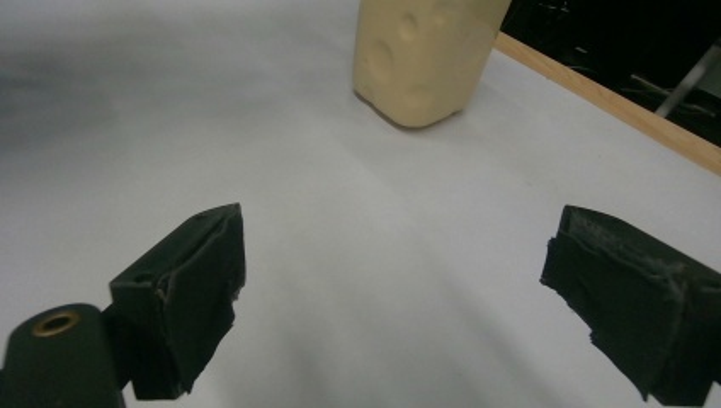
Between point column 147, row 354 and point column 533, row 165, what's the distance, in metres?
Looks like 0.28 metres.
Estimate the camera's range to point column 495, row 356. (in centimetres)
It's about 18 centimetres away.
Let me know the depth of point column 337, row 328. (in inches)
It's 7 inches away.
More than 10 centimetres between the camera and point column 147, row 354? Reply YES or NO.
NO
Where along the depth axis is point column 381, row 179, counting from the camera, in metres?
The depth is 0.25 metres.
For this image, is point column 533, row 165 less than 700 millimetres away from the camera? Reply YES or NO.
YES
